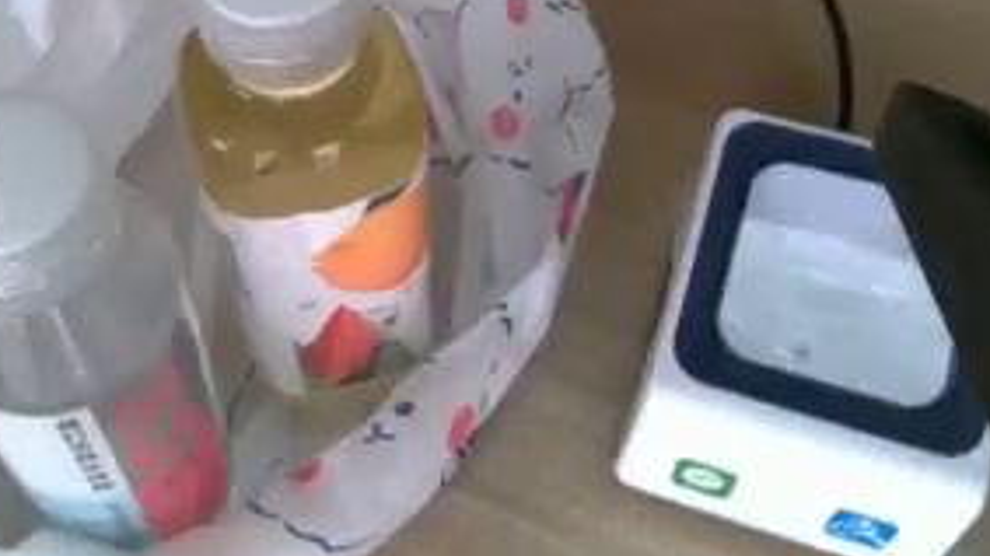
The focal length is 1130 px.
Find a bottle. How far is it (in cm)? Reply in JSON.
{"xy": [295, 71], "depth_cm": 25.5}
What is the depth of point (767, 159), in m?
0.344
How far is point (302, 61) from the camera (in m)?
0.252
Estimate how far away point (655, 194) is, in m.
0.421
